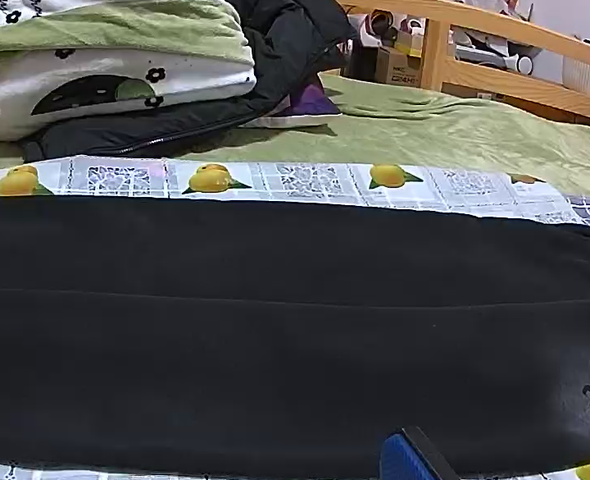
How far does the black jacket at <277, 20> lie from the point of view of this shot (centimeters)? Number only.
85.3
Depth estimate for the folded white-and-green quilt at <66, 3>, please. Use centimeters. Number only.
60.2
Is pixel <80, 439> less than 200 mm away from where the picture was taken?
no
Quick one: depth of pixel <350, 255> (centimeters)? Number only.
51.3
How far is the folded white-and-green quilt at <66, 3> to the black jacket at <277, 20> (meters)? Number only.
0.382
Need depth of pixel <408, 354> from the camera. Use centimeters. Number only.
38.2
